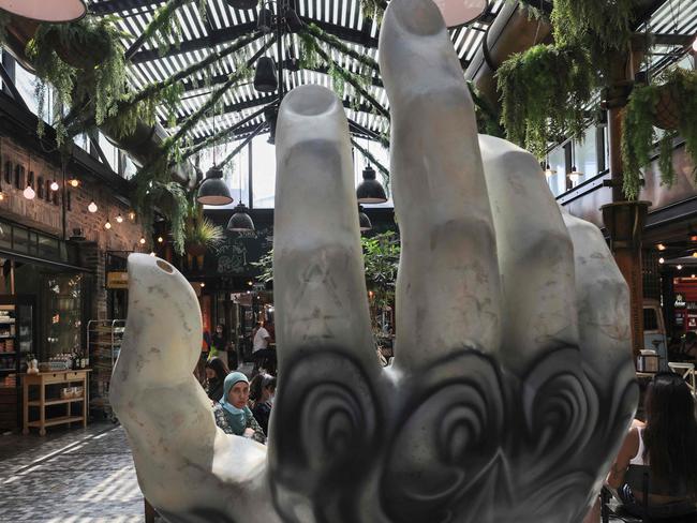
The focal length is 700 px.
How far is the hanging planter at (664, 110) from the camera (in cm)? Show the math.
Endpoints: (666, 84), (666, 130)
True span: about 27.0 cm
Span in pixels = 130 - 84 = 46 px
Depth = focal length * true span / span in pixels = 700 * 27.0 / 46 = 410.9 cm
